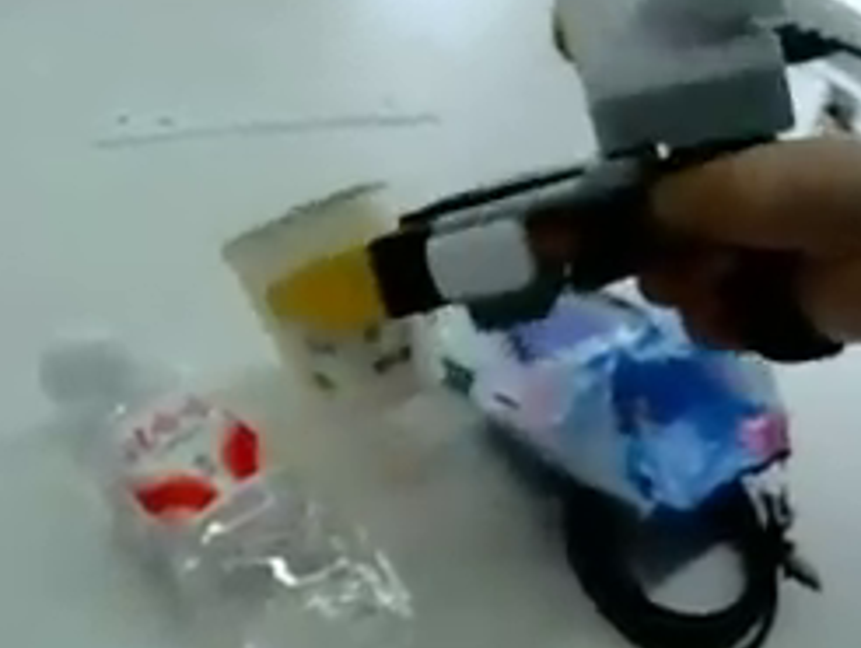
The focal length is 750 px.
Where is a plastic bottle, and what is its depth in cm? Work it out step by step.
Position in the image: (288, 590)
Edge pixels: (158, 568), (275, 467)
Size in pixels = √((275 - 158)² + (568 - 467)²) = 155 px
Actual size ≈ 4.9 cm
Depth = focal length × actual size / size in pixels = 750 × 4.9 / 155 = 23.7 cm
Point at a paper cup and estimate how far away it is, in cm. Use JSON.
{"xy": [365, 369], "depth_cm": 28.1}
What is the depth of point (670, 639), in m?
0.270
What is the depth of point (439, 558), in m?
0.288
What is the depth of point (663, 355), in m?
0.323
